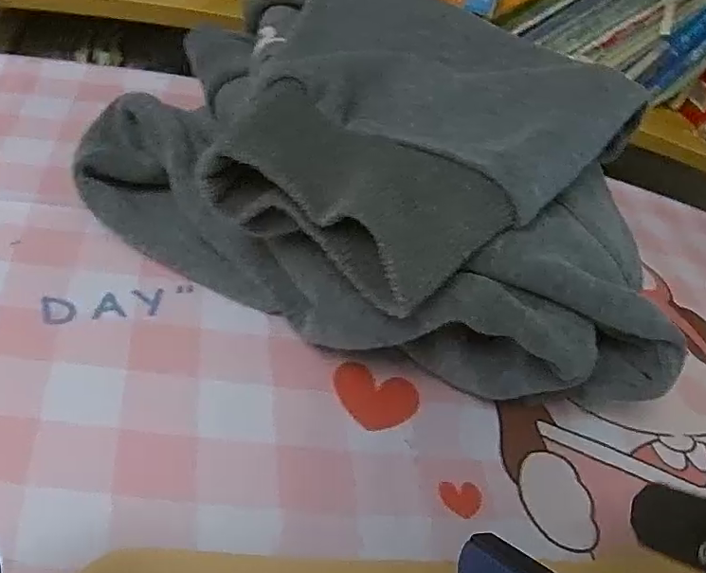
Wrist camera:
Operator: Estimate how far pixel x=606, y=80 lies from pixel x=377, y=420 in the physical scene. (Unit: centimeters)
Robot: 16.5 centimetres
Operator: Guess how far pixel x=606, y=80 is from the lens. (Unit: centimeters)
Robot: 26.9 centimetres
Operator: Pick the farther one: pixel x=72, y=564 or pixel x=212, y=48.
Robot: Pixel x=212, y=48
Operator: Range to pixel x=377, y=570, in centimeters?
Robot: 20.6 centimetres
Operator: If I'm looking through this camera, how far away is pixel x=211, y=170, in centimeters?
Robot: 21.9 centimetres
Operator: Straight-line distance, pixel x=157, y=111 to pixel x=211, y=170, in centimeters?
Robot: 8.7 centimetres
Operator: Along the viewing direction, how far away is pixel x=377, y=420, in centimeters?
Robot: 25.5 centimetres
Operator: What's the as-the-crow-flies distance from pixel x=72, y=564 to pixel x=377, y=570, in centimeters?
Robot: 9.2 centimetres
